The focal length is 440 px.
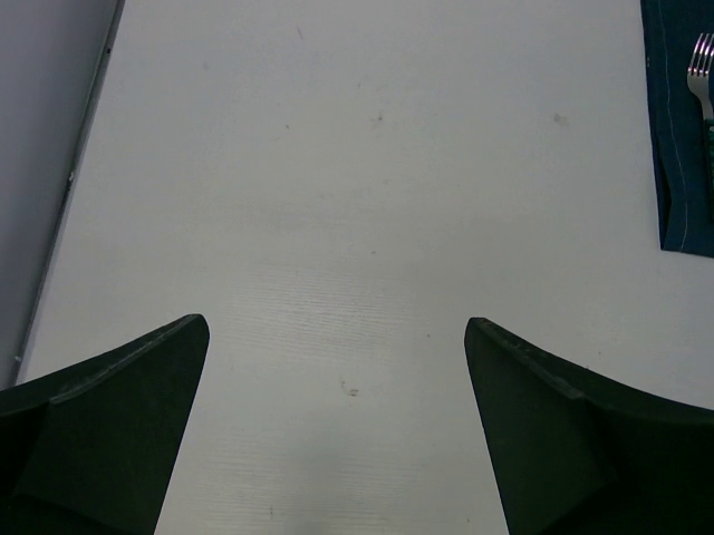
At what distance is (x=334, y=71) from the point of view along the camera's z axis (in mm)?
454

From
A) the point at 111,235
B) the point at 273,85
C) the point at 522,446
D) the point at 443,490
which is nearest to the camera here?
the point at 522,446

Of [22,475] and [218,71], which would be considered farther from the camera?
[218,71]

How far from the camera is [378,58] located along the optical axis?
459 millimetres

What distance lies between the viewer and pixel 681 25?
482 mm

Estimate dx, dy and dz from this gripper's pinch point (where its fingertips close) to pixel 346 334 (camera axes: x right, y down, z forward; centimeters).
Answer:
(0.0, 3.7, 24.4)

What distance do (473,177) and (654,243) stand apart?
0.619 feet

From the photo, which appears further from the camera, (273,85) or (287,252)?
(273,85)

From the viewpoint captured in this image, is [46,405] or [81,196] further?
[81,196]

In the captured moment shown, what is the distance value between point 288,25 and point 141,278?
0.306 metres

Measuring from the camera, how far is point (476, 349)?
0.135 metres

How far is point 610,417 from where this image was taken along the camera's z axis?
67 mm

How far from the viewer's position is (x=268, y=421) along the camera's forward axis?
0.374 metres

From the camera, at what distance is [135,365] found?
101 mm

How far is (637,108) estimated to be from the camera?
0.458 m

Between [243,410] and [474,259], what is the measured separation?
0.251m

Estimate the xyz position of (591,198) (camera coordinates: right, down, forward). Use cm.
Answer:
(23.9, -7.6, 43.3)

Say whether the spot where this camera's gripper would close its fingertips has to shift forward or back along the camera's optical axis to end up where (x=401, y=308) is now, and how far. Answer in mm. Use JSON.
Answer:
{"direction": "forward", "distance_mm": 251}

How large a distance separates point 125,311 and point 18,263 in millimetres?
113

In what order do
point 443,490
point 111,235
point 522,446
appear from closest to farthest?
1. point 522,446
2. point 443,490
3. point 111,235

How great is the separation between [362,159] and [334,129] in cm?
4.3

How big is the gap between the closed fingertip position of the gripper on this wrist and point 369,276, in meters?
0.258

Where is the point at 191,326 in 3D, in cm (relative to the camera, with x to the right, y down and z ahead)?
(-5.1, 1.6, 13.7)

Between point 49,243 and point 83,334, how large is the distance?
10.5cm

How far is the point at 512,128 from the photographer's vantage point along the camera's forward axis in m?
0.447

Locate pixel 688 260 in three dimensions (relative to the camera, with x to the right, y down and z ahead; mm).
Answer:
(329, -14, 422)

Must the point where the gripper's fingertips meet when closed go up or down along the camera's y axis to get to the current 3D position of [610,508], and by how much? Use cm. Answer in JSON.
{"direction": "down", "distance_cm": 2.1}
